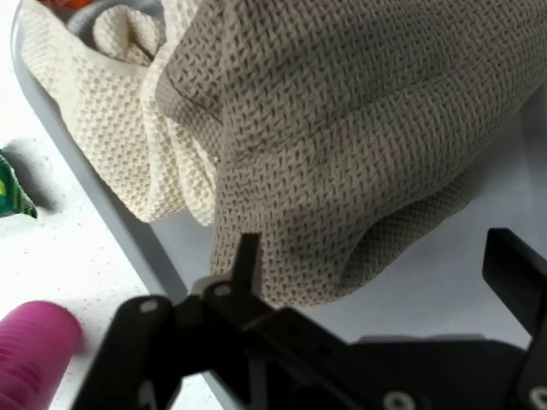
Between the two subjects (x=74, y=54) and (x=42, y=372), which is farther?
(x=42, y=372)

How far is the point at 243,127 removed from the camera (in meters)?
0.165

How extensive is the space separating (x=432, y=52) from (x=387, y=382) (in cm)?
15.2

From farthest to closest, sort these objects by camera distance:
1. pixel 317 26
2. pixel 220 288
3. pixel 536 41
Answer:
1. pixel 536 41
2. pixel 317 26
3. pixel 220 288

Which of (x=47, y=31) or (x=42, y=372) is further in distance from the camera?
(x=42, y=372)

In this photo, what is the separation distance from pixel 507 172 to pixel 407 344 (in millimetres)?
240

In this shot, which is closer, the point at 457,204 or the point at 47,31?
the point at 47,31

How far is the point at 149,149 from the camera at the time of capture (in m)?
0.246

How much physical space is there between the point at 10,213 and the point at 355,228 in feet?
0.795

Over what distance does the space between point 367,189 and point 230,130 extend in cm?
6.1

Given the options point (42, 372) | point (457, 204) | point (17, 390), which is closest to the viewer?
point (457, 204)

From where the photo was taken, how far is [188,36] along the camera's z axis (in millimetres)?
176

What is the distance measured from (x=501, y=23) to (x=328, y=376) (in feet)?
0.606

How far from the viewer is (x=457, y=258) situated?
31.4 centimetres

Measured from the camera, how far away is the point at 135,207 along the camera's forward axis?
0.273 metres

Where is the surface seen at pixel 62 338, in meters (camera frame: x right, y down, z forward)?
(-0.162, 0.103, 0.331)

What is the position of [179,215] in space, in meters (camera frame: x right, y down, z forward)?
(-0.067, 0.008, 0.303)

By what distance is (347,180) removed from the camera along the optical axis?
0.167 meters

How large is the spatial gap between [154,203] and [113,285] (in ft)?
0.399

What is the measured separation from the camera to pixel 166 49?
20.3 cm

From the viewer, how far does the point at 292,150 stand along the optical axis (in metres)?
0.166

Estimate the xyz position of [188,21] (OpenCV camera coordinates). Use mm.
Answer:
(-39, -84, 192)

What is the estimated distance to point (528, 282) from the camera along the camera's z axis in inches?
4.88
